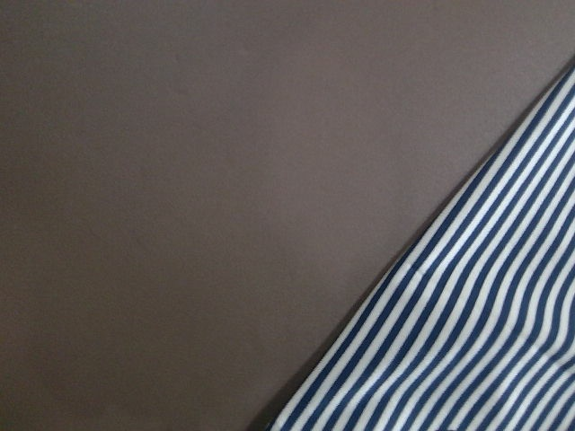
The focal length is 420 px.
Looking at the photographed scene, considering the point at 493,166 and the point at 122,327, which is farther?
the point at 493,166

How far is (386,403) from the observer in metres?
0.163

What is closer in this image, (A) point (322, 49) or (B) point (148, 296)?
(B) point (148, 296)

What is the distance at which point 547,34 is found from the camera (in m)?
0.197

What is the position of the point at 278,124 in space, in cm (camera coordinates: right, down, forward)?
(-0.4, -4.0, 18.0)

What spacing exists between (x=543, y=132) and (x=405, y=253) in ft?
0.278

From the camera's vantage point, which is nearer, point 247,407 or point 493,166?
point 247,407

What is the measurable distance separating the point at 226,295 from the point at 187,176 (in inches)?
2.05

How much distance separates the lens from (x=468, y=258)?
17.5 centimetres

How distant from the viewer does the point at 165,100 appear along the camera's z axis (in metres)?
0.179

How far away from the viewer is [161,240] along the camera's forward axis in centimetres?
16.9

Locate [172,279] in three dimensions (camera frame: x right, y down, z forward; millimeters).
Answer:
(-46, 25, 167)

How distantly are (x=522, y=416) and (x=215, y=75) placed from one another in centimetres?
18.8

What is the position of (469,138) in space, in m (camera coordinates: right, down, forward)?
(0.080, -0.035, 0.185)

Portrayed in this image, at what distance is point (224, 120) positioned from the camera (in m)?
0.179

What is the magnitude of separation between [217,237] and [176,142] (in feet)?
0.145

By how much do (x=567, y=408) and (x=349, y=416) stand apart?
0.087 meters

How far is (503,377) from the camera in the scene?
0.167 metres

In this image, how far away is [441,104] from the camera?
0.187m

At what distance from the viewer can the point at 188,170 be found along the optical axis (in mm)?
175

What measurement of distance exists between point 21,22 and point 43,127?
0.163 ft
